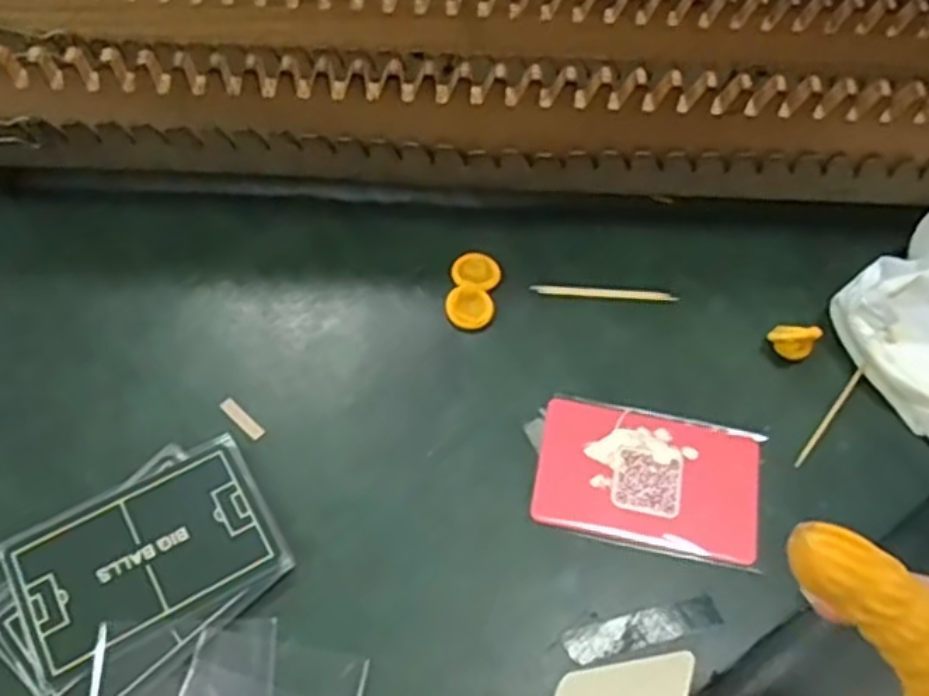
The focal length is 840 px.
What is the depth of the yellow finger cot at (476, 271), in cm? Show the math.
Edges: (450, 271), (502, 271)
Physical size: about 2.3 cm
Size in the image = 502 - 450 = 52 px
Depth = focal length * physical size / size in the image = 840 * 2.3 / 52 = 37.2 cm
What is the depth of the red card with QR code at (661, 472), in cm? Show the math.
Edges: (537, 458), (758, 502)
Physical size: about 8.9 cm
Size in the image = sqrt((758 - 537)^2 + (502 - 458)^2) = 225 px
Depth = focal length * physical size / size in the image = 840 * 8.9 / 225 = 33.2 cm
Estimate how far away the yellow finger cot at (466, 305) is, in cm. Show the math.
Edges: (444, 308), (495, 308)
Physical size: about 2.2 cm
Size in the image = 495 - 444 = 51 px
Depth = focal length * physical size / size in the image = 840 * 2.2 / 51 = 36.2 cm
